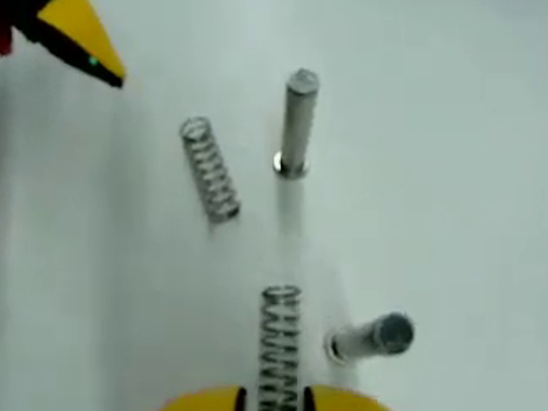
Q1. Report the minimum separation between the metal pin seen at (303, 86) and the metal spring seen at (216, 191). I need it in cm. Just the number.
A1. 2.4

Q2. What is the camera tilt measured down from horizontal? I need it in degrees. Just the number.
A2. 64

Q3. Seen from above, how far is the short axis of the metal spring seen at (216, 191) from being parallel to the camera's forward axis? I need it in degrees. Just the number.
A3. 69

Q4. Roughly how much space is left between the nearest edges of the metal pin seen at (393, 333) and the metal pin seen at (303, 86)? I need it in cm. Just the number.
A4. 7.2

